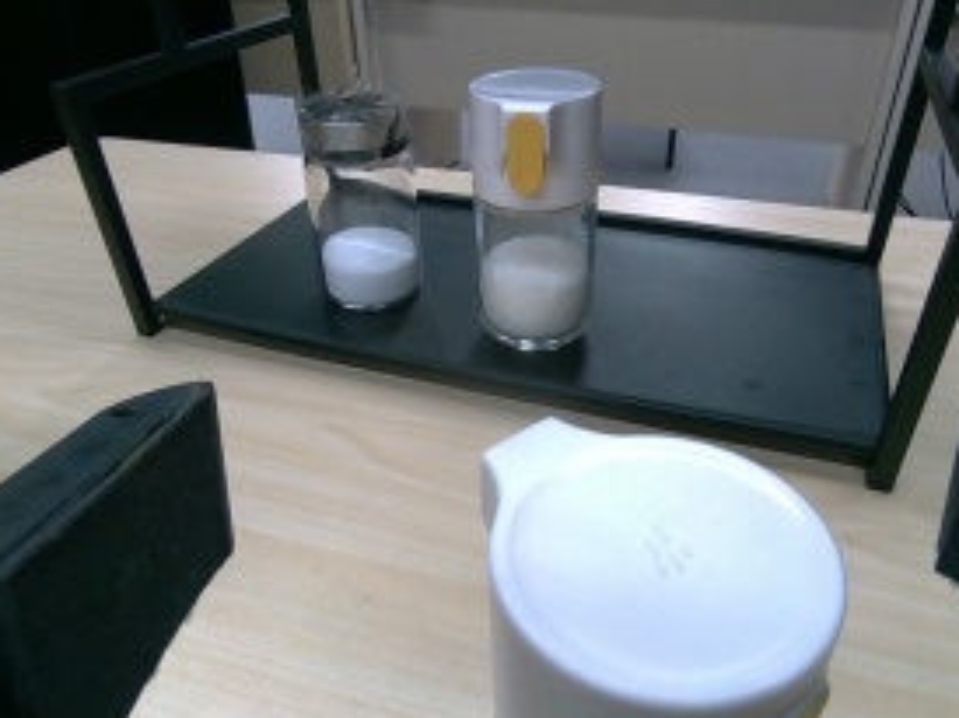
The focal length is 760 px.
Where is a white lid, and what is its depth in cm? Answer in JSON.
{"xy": [663, 611], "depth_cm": 11.9}
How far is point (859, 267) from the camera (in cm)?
45.9
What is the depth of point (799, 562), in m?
0.12
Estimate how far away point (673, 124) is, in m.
1.68
